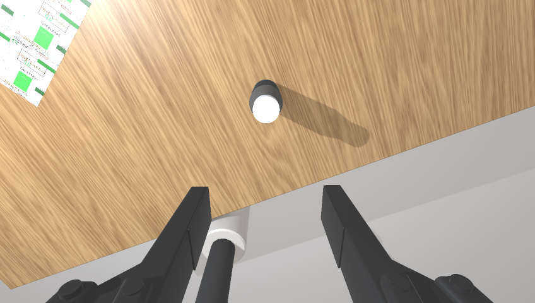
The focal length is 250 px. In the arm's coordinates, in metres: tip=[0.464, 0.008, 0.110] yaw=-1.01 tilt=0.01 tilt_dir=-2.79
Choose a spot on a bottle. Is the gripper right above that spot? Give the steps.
Bottle: at (265, 103)
Spot straight below the gripper: (265, 118)
Gap right in the picture ≈ 0.001 m
Gap up in the picture ≈ 0.016 m
Picture right, in the arm's axes = (cos(yaw), sin(yaw)) = (cos(-1.01), sin(-1.01)) = (0.532, -0.847)
Picture up, in the arm's axes = (-sin(yaw), cos(yaw)) = (0.847, 0.532)
Move = gap right × picture right + gap up × picture up = 0.001 × (0.532, -0.847) + 0.016 × (0.847, 0.532) = (0.014, 0.008) m
Target = tip + move = (0.464, 0.008) + (0.014, 0.008) = (0.478, 0.016) m
Length of the move = √(0.014² + 0.008²) = 0.016 m
Lined up (within 0.02 m)? 0.016 < 0.02, so yes
